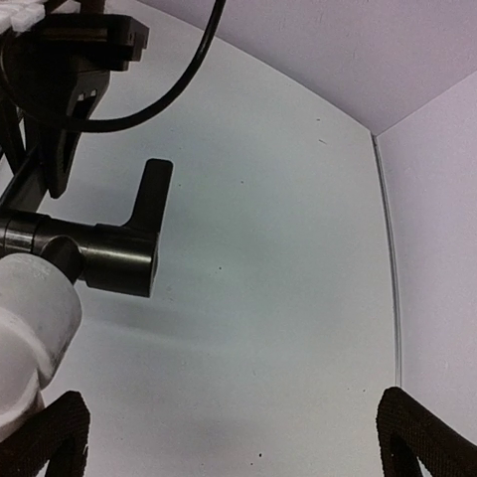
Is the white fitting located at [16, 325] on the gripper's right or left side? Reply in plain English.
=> I'd say left.
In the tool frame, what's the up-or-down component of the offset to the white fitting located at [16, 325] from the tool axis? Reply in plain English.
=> Shift 3.3 centimetres up to line up.
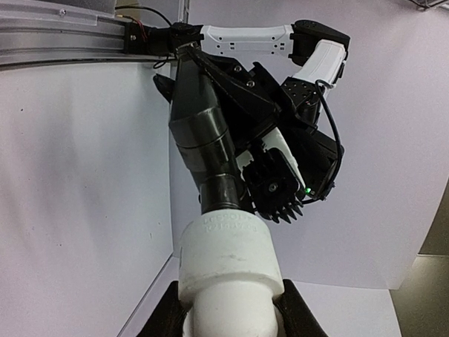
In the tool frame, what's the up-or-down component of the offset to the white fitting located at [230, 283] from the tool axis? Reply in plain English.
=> Shift 2.2 centimetres up to line up.
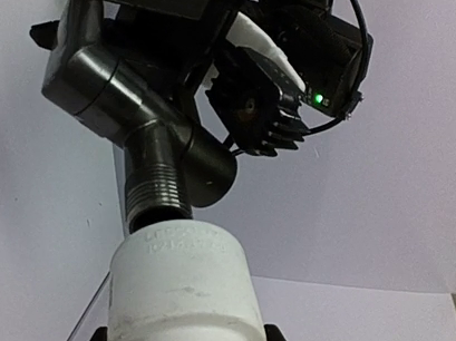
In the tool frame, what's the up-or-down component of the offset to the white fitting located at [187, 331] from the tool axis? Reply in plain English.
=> Shift 2.2 centimetres up to line up.
